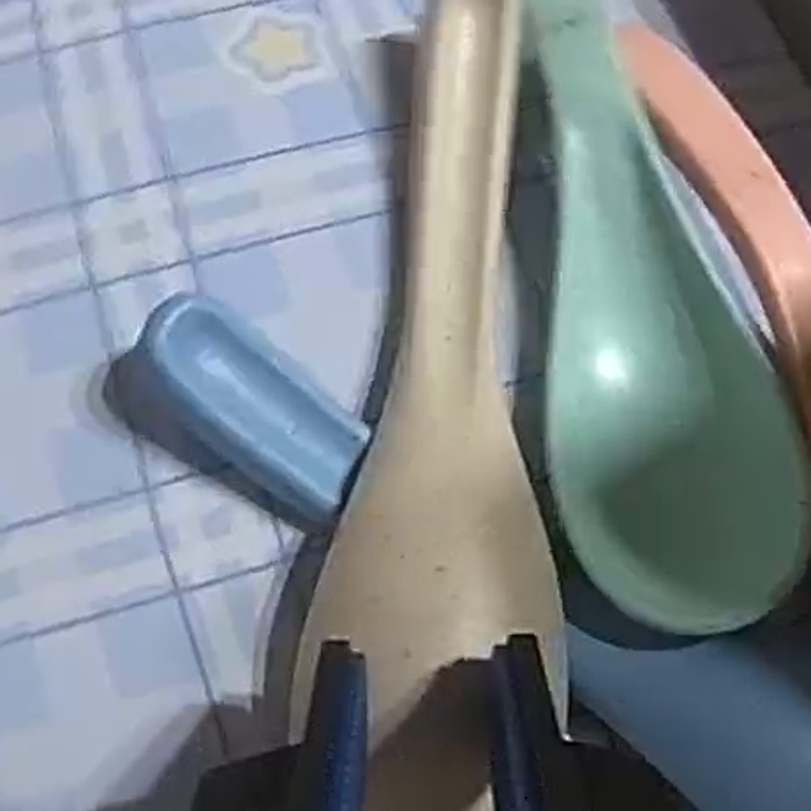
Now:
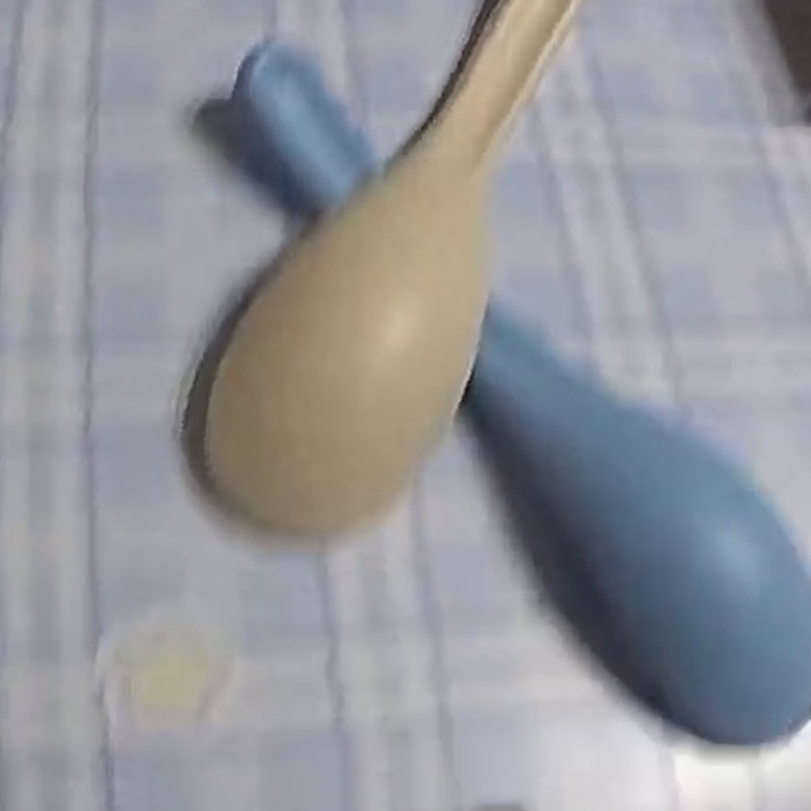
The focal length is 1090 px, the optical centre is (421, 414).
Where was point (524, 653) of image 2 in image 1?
out of view
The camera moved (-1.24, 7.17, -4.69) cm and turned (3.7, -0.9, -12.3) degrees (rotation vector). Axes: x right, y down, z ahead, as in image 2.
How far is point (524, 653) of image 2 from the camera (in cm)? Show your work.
In image 1: out of view, so can't triangulate
Depth ≈ 17.0 cm
